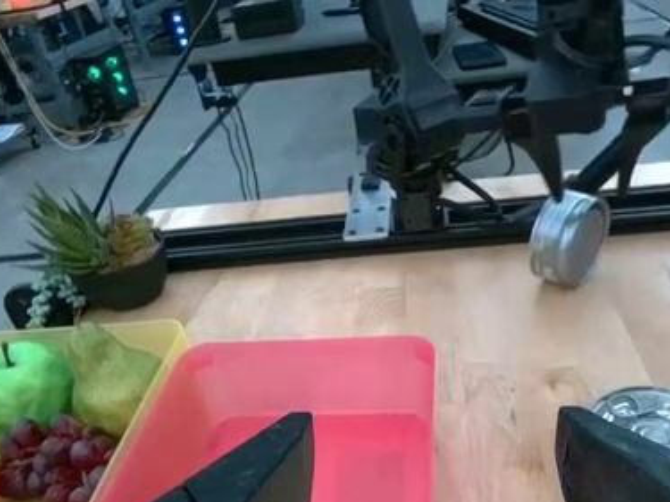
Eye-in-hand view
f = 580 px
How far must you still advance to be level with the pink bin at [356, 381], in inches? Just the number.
11.9
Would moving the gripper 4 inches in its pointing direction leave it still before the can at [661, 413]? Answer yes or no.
Yes
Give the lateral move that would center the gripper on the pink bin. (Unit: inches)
1.1 left
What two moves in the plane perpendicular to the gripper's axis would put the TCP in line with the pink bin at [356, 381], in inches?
1.1 left / 5.2 down
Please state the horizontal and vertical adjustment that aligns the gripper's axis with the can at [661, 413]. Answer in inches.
6.6 right / 4.7 down
